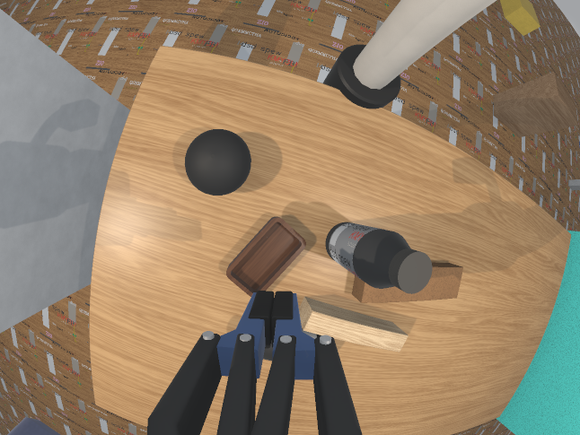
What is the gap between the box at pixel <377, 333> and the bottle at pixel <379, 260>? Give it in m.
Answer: approx. 0.053 m
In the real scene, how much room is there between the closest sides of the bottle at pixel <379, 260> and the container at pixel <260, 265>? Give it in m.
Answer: approx. 0.027 m
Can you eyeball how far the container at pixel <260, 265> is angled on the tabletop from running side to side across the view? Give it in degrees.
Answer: approx. 47 deg
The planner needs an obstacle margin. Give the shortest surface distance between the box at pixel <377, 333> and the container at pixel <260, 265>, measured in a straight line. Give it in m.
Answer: approx. 0.046 m
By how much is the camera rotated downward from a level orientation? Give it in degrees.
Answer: approx. 82 deg
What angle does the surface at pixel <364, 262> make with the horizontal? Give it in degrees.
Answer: approx. 69 deg
